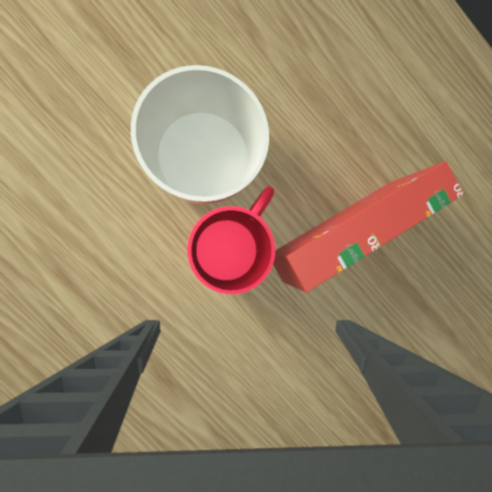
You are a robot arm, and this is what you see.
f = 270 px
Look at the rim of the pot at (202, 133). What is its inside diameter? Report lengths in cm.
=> 11.0 cm.
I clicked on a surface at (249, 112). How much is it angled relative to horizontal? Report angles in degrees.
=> 84 deg.
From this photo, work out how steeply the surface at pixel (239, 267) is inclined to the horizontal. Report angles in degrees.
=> 0 deg.
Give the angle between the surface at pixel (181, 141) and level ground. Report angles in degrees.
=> 0 deg.
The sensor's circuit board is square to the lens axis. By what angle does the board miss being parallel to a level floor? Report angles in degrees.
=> 7 deg.
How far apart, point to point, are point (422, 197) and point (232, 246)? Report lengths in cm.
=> 18.7 cm.
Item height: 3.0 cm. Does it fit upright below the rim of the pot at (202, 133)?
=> Yes.
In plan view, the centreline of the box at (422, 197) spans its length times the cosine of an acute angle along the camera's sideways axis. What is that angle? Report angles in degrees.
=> 30 deg.
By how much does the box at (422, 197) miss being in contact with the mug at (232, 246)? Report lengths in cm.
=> 1.1 cm.
